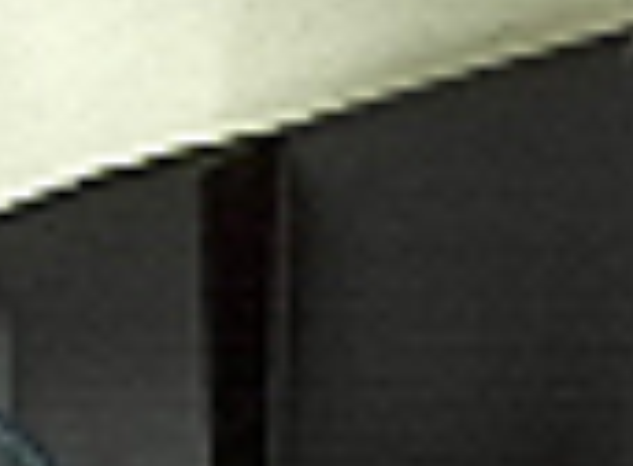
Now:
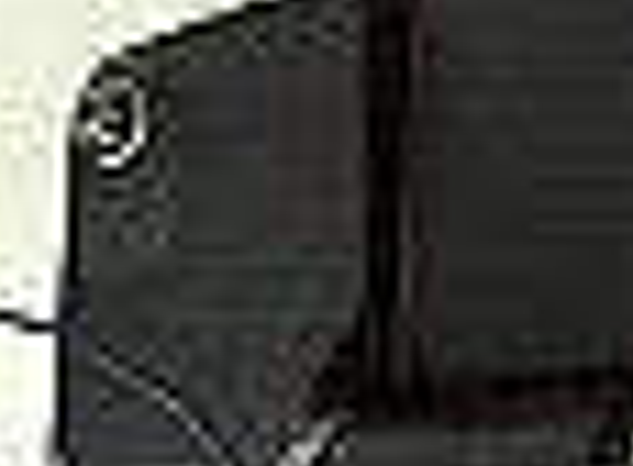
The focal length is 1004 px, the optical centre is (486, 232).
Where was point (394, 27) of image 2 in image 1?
[249, 209]
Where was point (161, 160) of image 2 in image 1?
out of view
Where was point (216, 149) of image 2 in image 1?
[44, 370]
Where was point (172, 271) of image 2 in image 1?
out of view
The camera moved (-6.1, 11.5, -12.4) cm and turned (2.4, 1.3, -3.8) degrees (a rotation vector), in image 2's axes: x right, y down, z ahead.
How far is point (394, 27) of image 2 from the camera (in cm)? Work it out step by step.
Match in image 1: (249, 209)
Lens distortion: small
Corrected for the turn = (249, 209) rotated by (-2.4, -1.3, 3.8) degrees = (226, 235)
Disparity in y = 235 - 27 = 208 px
Pixels from centre = 235 - 232 = 3 px
Depth = (focal length · move down - pixels from centre · move ahead) / disparity = (1004 · 11.5 - 3 · (-12.4)) / 208 = (11546 - (-37.2)) / 208 = 11583.2 / 208 = 55.7 cm
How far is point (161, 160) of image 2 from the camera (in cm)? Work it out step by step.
Match in image 1: out of view, so can't triangulate
Estimated depth ≈ 58.6 cm
